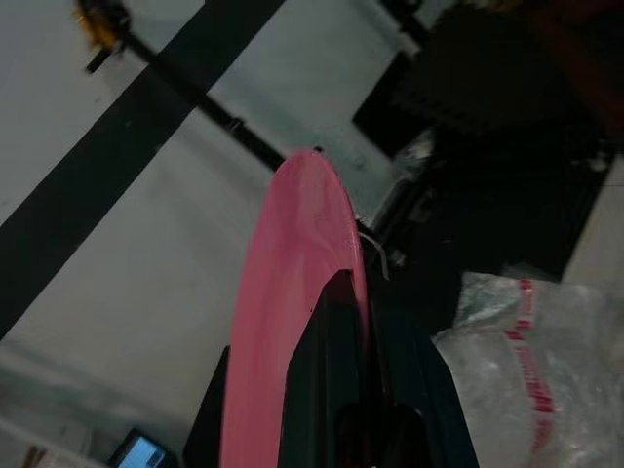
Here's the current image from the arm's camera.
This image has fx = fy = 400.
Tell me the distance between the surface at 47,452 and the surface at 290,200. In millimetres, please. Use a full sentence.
Taking depth into account, the surface at 47,452 and the surface at 290,200 are 1244 mm apart.

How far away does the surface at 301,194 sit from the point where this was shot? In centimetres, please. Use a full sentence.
From the lens, the surface at 301,194 is about 17.9 cm away.

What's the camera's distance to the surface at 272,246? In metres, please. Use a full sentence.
The distance from the camera to the surface at 272,246 is 0.204 m.

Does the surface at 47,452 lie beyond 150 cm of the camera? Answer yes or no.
No

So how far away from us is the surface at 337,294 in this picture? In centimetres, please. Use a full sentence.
Seen from the camera, the surface at 337,294 lies at a depth of 9.1 cm.

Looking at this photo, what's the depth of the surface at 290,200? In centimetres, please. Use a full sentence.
From the viewpoint of this photo, the surface at 290,200 is 18.7 cm away.

